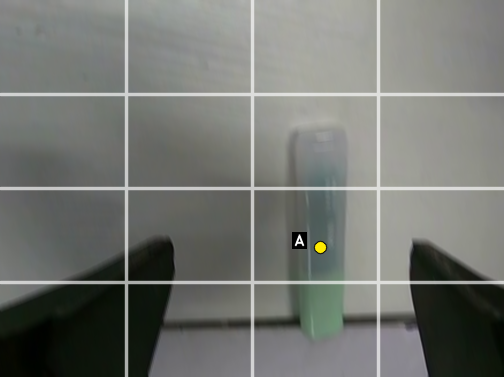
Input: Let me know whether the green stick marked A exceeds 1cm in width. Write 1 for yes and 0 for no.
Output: 1
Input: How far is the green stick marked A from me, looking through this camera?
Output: 21.8cm
